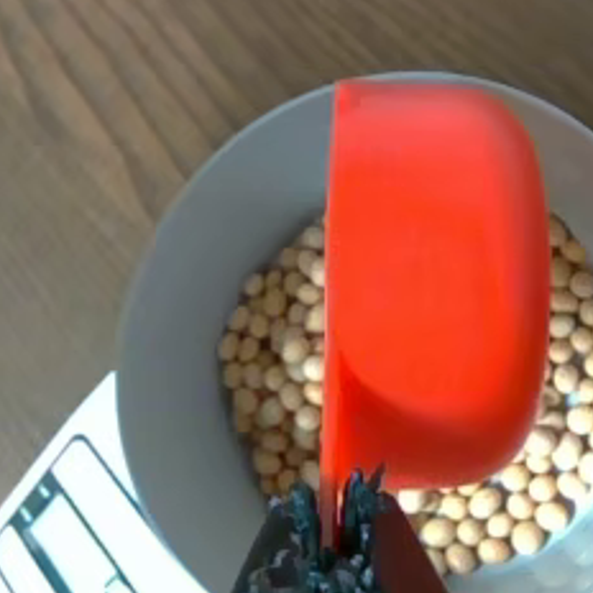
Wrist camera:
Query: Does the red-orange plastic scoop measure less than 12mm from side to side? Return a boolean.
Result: False
